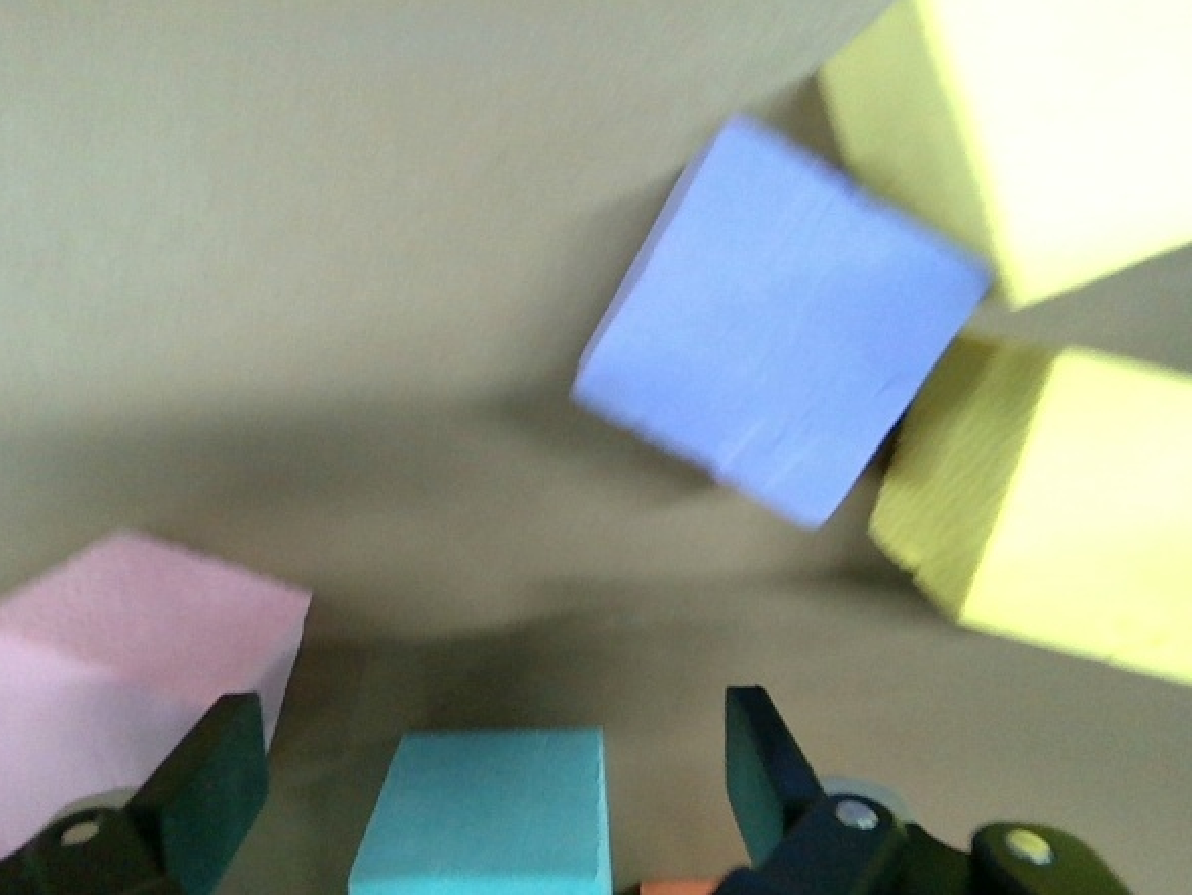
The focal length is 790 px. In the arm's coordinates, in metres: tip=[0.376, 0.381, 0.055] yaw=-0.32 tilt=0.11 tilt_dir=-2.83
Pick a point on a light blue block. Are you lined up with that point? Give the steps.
Light blue block: pixel (486, 815)
Going straight down, the gripper lands at: (528, 586)
Error right in the image ≈ -0.006 m
Error up in the image ≈ -0.042 m
Image right, in the arm's axes = (cos(yaw), sin(yaw)) = (cos(-0.32), sin(-0.32)) = (0.949, -0.315)
Image up, in the arm's axes = (-sin(yaw), cos(yaw)) = (0.315, 0.949)
Move = error right × image right + error up × image up = -0.006 × (0.949, -0.315) + (-0.042) × (0.315, 0.949) = (-0.019, -0.038) m
Goal = tip + move = (0.376, 0.381) + (-0.019, -0.038) = (0.357, 0.343) m
Distance to move = √((-0.019)² + (-0.038)²) = 0.042 m
Lined up (within 0.02 m)? 0.042 ≥ 0.02, so no
